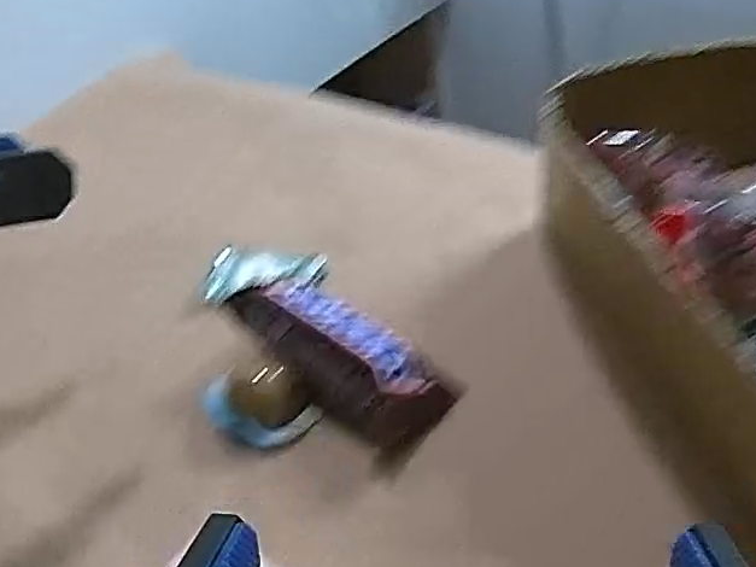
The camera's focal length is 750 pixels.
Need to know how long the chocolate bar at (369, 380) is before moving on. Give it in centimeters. 7.2 centimeters
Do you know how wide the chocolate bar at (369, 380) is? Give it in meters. 0.030 meters
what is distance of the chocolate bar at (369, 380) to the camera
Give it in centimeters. 22.4 centimeters
